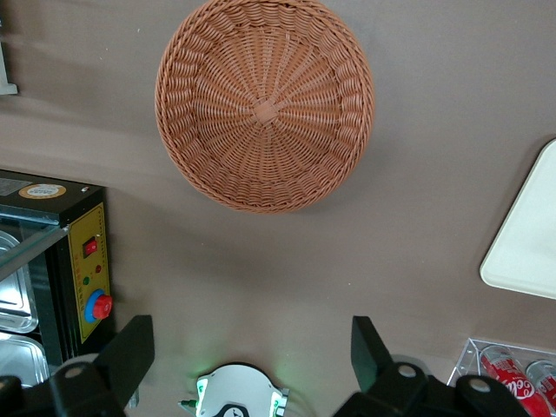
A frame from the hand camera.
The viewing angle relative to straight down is 23 degrees.
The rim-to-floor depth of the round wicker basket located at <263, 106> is 5cm.
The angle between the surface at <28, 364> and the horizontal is 2 degrees.
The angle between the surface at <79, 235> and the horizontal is 89 degrees.
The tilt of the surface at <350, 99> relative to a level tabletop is 54 degrees.
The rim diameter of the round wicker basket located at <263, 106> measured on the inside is 28cm.
